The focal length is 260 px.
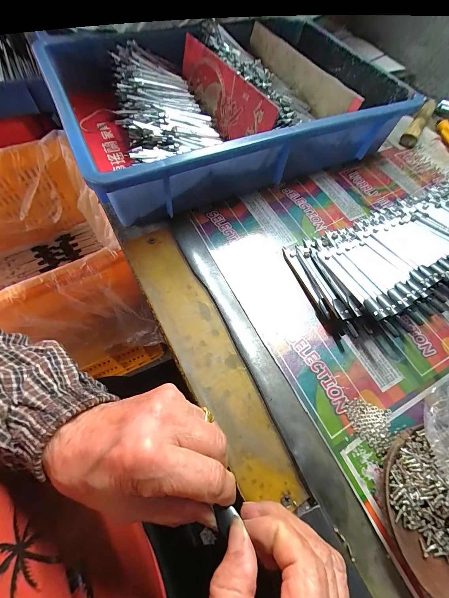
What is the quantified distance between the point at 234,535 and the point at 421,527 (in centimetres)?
14.3

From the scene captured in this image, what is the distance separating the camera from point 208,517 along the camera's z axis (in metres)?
0.15

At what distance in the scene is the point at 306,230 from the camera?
318 millimetres

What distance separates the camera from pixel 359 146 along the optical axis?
1.181 ft

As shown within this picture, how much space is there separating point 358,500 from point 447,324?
0.20 m

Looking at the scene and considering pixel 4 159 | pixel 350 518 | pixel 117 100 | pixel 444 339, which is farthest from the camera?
pixel 4 159

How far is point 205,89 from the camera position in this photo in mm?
365

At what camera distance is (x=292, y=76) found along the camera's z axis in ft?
1.23

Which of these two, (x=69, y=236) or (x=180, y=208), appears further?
(x=69, y=236)

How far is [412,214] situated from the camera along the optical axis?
321mm

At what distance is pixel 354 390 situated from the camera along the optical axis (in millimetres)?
234

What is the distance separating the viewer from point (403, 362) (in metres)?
0.25

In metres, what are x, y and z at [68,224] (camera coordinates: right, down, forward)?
(-0.427, -0.204, 0.705)

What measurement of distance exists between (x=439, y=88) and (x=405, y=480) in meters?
0.64

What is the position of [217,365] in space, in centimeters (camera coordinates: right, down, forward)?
(-0.6, 6.1, 23.5)

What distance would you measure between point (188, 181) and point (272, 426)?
0.816ft

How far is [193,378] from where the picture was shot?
22.4cm

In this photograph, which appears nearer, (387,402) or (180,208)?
(387,402)

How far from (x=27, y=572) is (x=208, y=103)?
49.8cm

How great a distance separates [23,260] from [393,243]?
0.81m

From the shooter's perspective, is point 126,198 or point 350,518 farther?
point 126,198

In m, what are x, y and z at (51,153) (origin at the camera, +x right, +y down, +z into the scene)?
(-0.362, -0.306, 0.542)

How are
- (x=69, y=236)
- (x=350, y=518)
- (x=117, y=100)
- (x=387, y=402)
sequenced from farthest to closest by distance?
1. (x=69, y=236)
2. (x=117, y=100)
3. (x=387, y=402)
4. (x=350, y=518)
